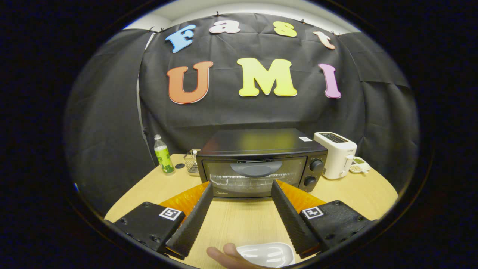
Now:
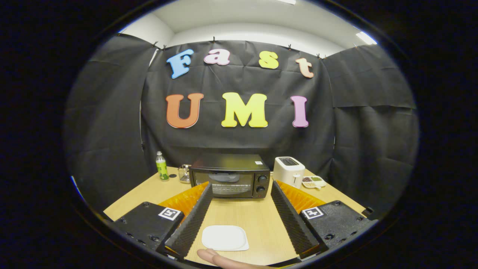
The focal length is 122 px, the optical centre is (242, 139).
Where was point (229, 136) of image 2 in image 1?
[250, 108]
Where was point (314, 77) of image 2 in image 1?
[336, 49]
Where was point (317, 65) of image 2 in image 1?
[335, 40]
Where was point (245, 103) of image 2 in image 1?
[266, 68]
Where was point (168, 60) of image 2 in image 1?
[168, 38]
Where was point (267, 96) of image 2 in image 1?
[291, 62]
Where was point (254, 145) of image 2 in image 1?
[283, 118]
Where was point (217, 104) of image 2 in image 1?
[232, 70]
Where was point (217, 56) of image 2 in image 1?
[224, 26]
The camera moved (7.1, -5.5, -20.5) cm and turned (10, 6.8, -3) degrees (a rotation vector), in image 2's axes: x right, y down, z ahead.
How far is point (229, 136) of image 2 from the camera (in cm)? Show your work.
In image 1: (250, 108)
Lens distortion: too large to triangulate
Depth by eye ≈ 92.4 cm
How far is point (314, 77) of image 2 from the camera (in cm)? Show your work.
In image 1: (336, 49)
Lens distortion: too large to triangulate
Depth by eye ≈ 95.9 cm
